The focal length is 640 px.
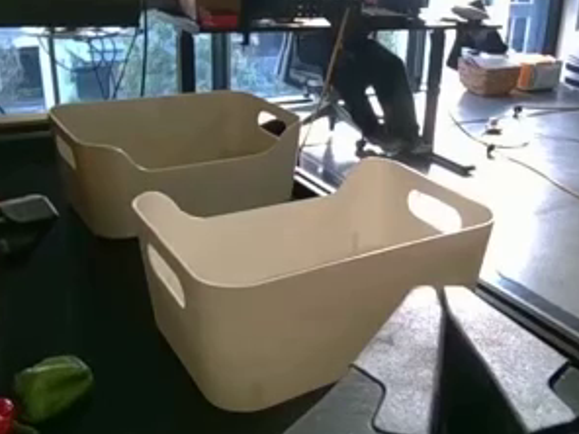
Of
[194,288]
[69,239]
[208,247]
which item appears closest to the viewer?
[194,288]

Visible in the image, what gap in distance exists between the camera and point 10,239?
37.0 cm

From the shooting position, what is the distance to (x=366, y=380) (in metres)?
0.070

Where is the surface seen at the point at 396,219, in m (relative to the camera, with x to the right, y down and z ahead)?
(0.080, 0.002, 0.465)

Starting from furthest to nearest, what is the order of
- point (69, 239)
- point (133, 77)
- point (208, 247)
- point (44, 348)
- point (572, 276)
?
point (133, 77)
point (572, 276)
point (69, 239)
point (208, 247)
point (44, 348)

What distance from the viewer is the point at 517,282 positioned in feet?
7.365

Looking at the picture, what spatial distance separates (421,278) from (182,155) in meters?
0.372

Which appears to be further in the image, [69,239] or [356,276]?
[69,239]

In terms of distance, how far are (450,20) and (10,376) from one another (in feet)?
10.845

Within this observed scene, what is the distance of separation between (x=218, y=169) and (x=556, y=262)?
2150 millimetres

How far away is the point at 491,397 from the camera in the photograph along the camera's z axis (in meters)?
0.070

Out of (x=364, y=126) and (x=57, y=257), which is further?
(x=364, y=126)

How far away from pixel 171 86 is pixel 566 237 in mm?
2013

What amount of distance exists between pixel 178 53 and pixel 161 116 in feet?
7.714

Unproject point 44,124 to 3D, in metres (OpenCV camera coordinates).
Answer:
(-0.281, -0.109, 0.791)

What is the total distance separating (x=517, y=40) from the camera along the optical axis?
5.006m

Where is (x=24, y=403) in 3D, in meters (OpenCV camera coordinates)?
(-0.126, 0.090, 0.332)

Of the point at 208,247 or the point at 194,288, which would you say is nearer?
the point at 194,288

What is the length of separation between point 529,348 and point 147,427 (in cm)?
28.8

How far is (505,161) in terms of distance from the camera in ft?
11.502

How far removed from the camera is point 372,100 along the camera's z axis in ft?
11.646

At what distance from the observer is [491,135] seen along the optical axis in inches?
154.26

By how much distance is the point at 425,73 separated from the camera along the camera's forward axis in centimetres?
355.4
